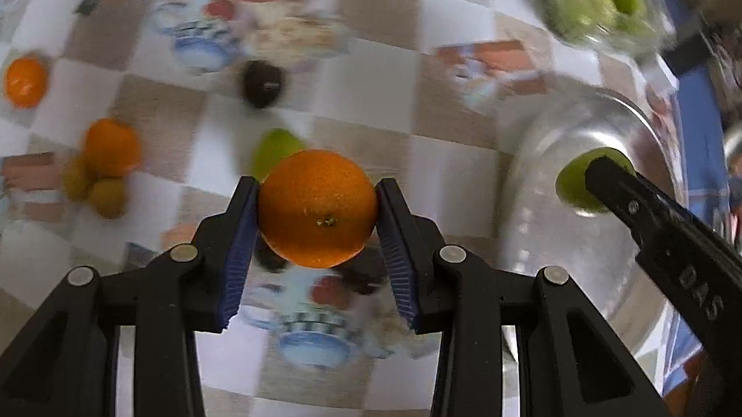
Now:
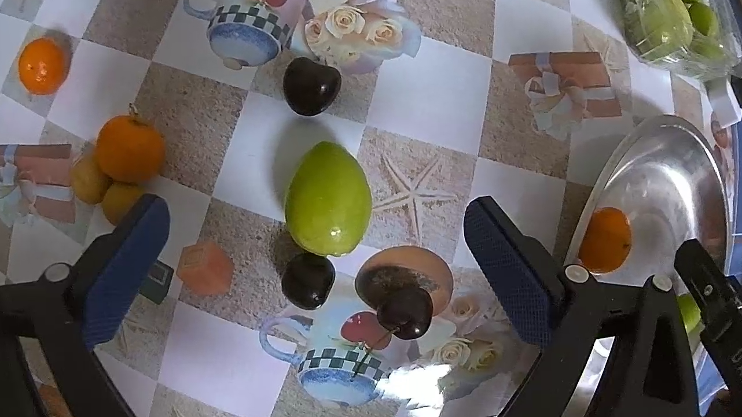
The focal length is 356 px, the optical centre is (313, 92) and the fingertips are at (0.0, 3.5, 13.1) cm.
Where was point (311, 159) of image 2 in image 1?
[268, 145]
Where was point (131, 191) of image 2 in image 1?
[115, 186]
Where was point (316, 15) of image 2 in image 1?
[264, 26]
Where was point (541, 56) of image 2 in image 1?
[465, 47]
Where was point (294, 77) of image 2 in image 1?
[248, 79]
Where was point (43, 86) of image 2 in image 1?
[27, 99]
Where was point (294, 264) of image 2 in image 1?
[260, 234]
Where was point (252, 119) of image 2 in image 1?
[214, 116]
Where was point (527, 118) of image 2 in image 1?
[455, 100]
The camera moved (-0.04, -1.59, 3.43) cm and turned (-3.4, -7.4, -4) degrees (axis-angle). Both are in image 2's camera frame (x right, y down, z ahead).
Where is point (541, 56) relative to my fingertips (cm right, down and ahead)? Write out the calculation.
Same point in image 1: (465, 47)
Lens distortion: too large to triangulate
Depth ≈ 19.7 cm
Right of the camera ≈ 14.8 cm
Down from the camera ≈ -2.3 cm
Offset = (right, down, depth) - fingertips = (14.8, -2.3, 19.7) - (0.0, 3.5, 13.1) = (14.8, -5.8, 6.6) cm
Between the fingers? no
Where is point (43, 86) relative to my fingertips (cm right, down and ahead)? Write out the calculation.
Same point in image 1: (27, 99)
Lens distortion: too large to triangulate
Depth ≈ 17.9 cm
Right of the camera ≈ -17.2 cm
Down from the camera ≈ -0.4 cm
Offset = (right, down, depth) - fingertips = (-17.2, -0.4, 17.9) - (0.0, 3.5, 13.1) = (-17.2, -3.9, 4.8) cm
Between the fingers? no
